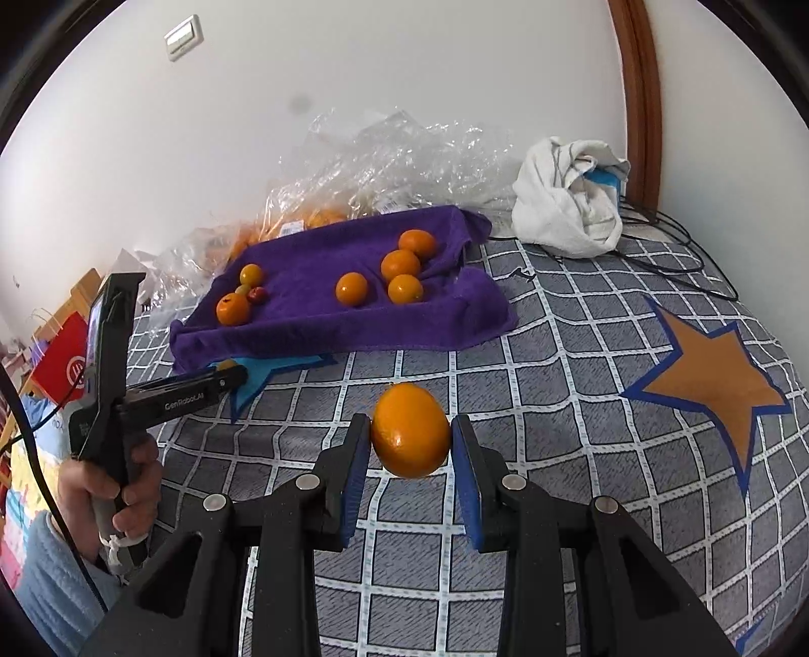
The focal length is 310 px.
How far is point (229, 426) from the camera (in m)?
0.232
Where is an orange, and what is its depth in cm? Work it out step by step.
Location: (411, 430)
Opposite edges: (371, 430), (449, 430)
Span in pixels = 449 - 371 = 78 px
Physical span ≈ 2.9 cm
Depth = focal length * physical span / span in pixels = 310 * 2.9 / 78 = 11.5 cm
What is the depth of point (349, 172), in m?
0.455
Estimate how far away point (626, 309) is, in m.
0.230
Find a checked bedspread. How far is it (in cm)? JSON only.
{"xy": [556, 383], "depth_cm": 19.5}
